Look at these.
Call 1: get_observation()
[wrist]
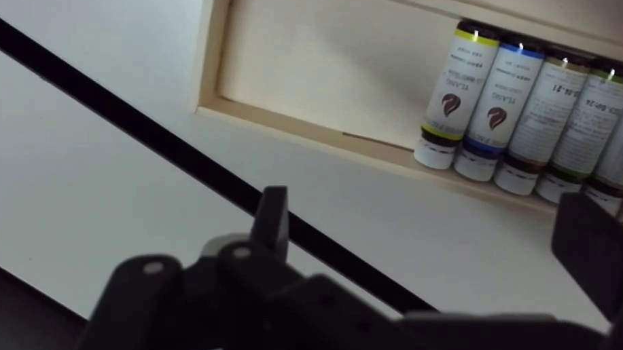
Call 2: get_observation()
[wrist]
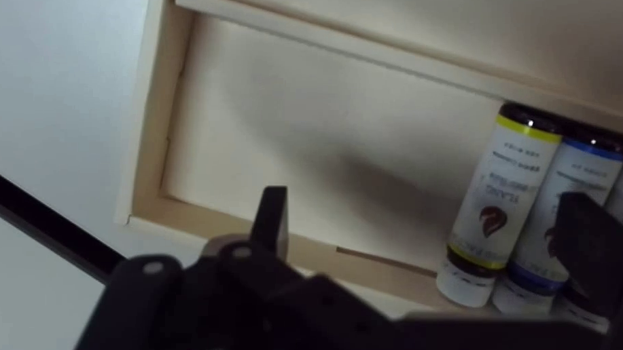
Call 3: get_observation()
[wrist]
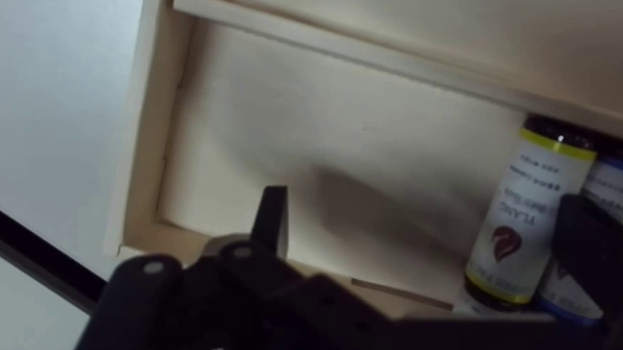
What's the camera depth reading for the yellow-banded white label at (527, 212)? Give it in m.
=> Looks like 0.160m.
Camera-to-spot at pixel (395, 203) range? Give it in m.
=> Roughly 0.187m.
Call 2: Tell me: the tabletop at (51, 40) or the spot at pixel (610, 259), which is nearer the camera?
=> The spot at pixel (610, 259), I think.
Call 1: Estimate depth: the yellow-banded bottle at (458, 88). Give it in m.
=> Close to 0.257m.
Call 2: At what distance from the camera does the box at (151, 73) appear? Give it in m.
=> Its depth is about 0.182m.
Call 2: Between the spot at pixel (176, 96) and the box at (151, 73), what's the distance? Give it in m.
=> I get 0.027m.
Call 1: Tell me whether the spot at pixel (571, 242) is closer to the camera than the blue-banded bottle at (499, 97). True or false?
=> True
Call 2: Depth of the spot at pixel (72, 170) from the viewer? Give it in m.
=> It's 0.227m away.
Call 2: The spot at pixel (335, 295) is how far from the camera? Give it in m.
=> Looks like 0.094m.
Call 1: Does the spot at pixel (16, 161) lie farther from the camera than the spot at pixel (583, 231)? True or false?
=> True
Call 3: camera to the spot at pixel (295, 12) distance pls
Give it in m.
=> The spot at pixel (295, 12) sits about 0.171m away.
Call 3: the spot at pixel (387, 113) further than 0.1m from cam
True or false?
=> True
